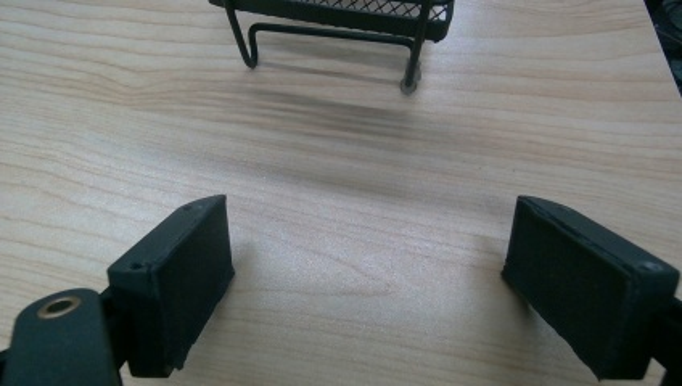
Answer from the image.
### Is it the case that pixel [102, 140] is closer to the camera than pixel [148, 314]?
no

### Is pixel [365, 113] nearer to the point the photo was taken from than pixel [153, 333]?
no

### What distance is there between pixel [153, 333] and pixel [365, 113] in inches?
3.8 inches

### camera to pixel [554, 332] distance pls
Use inches.
3.7 inches

### Guess how far pixel [45, 55] is from the lens. Use inches.
5.7 inches

### Pixel [632, 364] — depth in inches?
2.4 inches

### Pixel [632, 364] from pixel [554, 332], distance in inches?
1.4 inches

